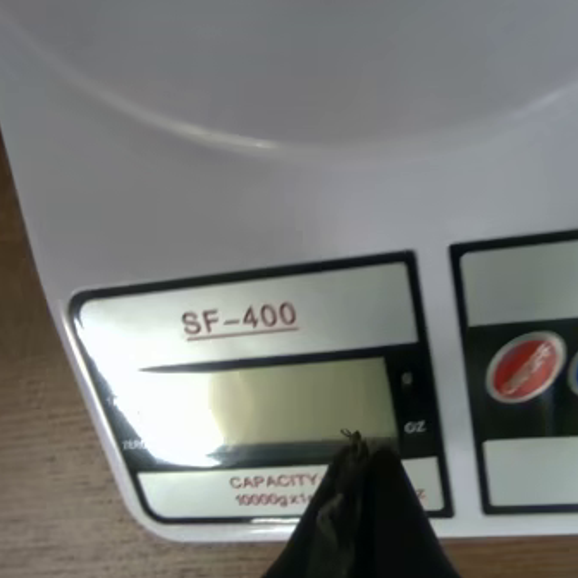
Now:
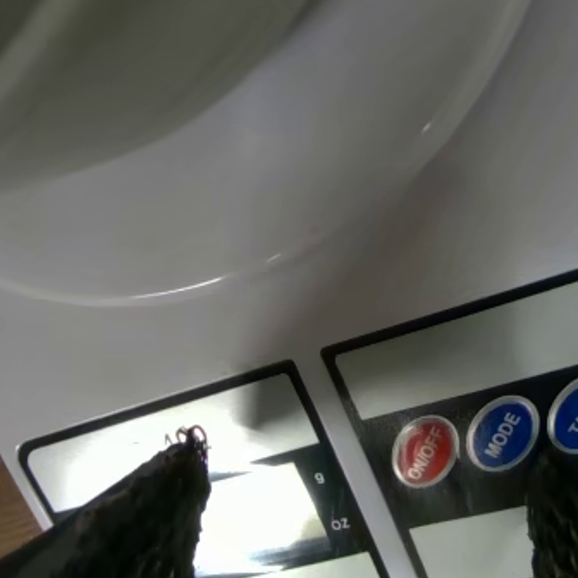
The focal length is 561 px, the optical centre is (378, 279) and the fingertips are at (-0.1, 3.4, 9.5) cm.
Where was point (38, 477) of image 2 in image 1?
[85, 334]
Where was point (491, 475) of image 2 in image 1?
out of view
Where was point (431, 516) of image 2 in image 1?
[512, 432]
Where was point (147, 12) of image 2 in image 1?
out of view
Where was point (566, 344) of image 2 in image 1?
out of view
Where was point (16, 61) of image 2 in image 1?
out of view
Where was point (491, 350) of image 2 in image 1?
out of view
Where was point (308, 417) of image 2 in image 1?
[414, 313]
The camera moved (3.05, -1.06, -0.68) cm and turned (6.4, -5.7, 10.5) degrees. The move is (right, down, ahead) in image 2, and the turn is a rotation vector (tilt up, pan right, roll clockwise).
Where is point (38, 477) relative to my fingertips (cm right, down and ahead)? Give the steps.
In image 1: (85, 334)
Lens distortion: small
Without the rotation = (85, 334) rotated by (-6.4, 5.7, -10.5) degrees = (167, 441)
Disparity in x = 167 − 38 = 129 px
Pixels from centre = 167 − 378 = -211 px
Depth = (focal length × move right − pixels from centre × move ahead) ÷ disparity = (561 × 3.05 − (-211) × (-0.68)) ÷ 129 = (1711.05 − 143.48) ÷ 129 = 1567.57 ÷ 129 = 12.2 cm
Right of the camera = (x − centre x) × depth ÷ focal length = (38 − 378) × 12.2 ÷ 561 = -7.4 cm
Down from the camera = (y − centre y) × depth ÷ focal length = (477 − 279) × 12.2 ÷ 561 = 4.3 cm
From the fingertips = (right, down, depth) − fingertips = (-7.4, 4.3, 12.2) − (-0.1, 3.4, 9.5) = (-7.3, 0.9, 2.7) cm
Between the fingers? no
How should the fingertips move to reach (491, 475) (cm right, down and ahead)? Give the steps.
In image 1: out of view, so can't triangulate
Depth ≈ 9.8 cm
Right of the camera = (x − centre x) × depth ÷ focal length = (491 − 378) × 9.8 ÷ 561 = 2.0 cm
Down from the camera = (y − centre y) × depth ÷ focal length = (475 − 279) × 9.8 ÷ 561 = 3.4 cm
From the fingertips = (right, down, depth) − fingertips = (2.0, 3.4, 9.8) − (-0.1, 3.4, 9.5) = (2.1, 0.0, 0.3) cm
Between the fingers? maybe
